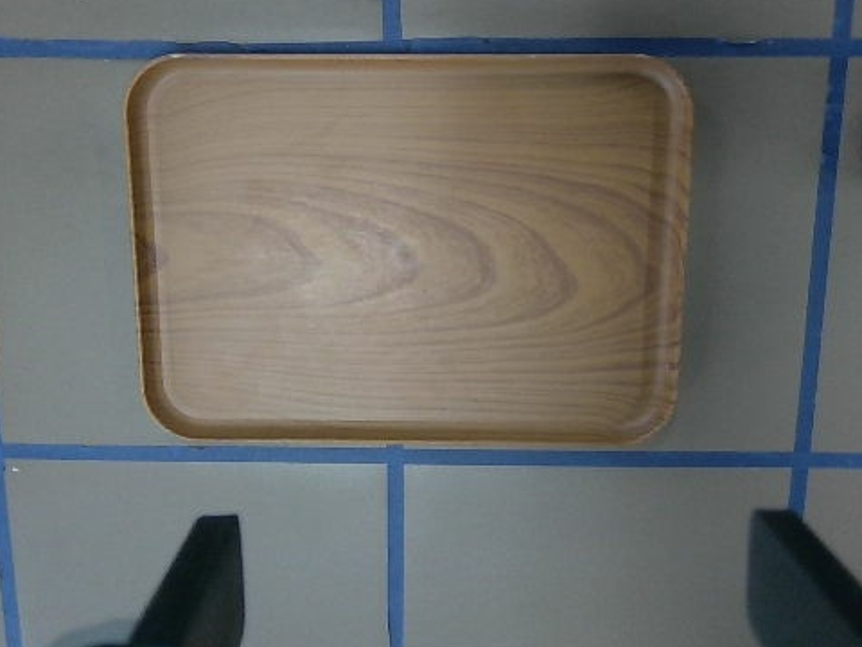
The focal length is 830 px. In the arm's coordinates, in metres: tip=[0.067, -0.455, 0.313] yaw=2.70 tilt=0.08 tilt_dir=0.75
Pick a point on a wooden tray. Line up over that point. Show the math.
Wooden tray: at (413, 248)
Going straight down, the gripper lands at: (463, 236)
Offset right in the image ≈ -0.028 m
Offset up in the image ≈ -0.007 m
Image right, in the arm's axes = (cos(yaw), sin(yaw)) = (cos(2.70), sin(2.70)) = (-0.904, 0.427)
Image up, in the arm's axes = (-sin(yaw), cos(yaw)) = (-0.427, -0.904)
Move = offset right * image right + offset up * image up = -0.028 * (-0.904, 0.427) + (-0.007) * (-0.427, -0.904) = (0.028, -0.006) m
Target = tip + move = (0.067, -0.455) + (0.028, -0.006) = (0.095, -0.461) m
Distance to move = sqrt(0.028^2 + (-0.006)^2) = 0.029 m
Lined up before the move (within 0.02 m)? 0.029 >= 0.02, so no
